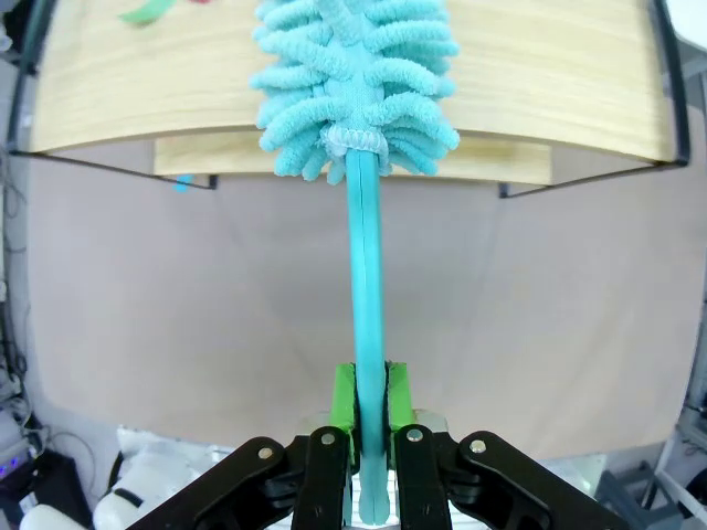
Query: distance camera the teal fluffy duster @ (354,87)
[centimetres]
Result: 12.0 centimetres
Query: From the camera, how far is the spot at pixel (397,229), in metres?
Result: 0.522 metres
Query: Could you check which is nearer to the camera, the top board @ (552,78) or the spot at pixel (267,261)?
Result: The top board @ (552,78)
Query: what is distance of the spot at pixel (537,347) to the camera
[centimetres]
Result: 53.1 centimetres
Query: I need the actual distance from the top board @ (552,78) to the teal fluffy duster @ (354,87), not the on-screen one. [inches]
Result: 4.6 inches
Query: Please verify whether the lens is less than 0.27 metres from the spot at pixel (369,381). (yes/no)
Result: Yes
